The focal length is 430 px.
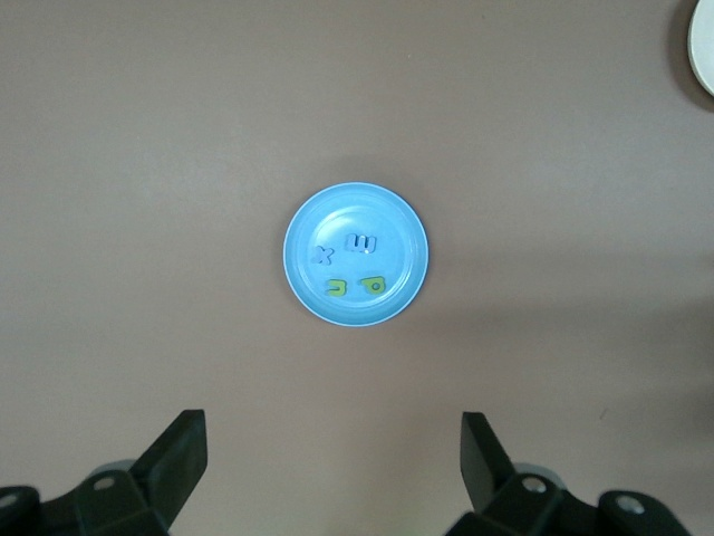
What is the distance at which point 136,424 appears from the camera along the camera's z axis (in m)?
0.654

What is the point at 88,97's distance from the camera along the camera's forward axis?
0.587 metres

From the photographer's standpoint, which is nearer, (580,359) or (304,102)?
(304,102)

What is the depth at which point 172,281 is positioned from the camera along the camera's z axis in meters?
0.623

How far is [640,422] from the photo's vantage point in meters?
0.659

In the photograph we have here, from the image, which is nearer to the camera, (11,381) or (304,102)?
(304,102)

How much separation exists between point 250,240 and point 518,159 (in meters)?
0.394

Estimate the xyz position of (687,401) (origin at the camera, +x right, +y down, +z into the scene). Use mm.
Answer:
(500, 196, 655)

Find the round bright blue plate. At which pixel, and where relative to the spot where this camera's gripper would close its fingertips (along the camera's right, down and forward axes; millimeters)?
(301,229), offset (-71, -122, 436)

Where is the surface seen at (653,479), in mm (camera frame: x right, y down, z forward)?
(458, 324, 672)

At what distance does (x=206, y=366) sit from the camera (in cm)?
64.1

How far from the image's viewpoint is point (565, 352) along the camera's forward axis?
0.642 metres

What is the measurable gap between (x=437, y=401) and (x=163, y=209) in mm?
488

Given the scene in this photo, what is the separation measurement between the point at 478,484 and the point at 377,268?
493 millimetres

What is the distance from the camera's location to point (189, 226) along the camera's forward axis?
0.612m

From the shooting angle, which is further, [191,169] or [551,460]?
[551,460]

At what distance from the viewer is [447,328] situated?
0.636 metres

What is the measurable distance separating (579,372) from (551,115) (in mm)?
377
